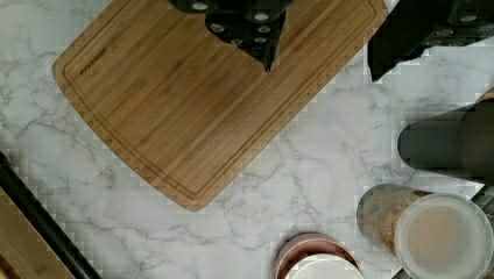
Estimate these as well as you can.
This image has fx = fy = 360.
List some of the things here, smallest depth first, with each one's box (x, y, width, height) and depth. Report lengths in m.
- clear jar with white lid: [358, 185, 136, 94]; 0.381 m
- black rod: [0, 152, 101, 127]; 0.425 m
- brown wooden board: [0, 188, 73, 91]; 0.438 m
- wooden cutting board: [54, 0, 334, 210]; 0.502 m

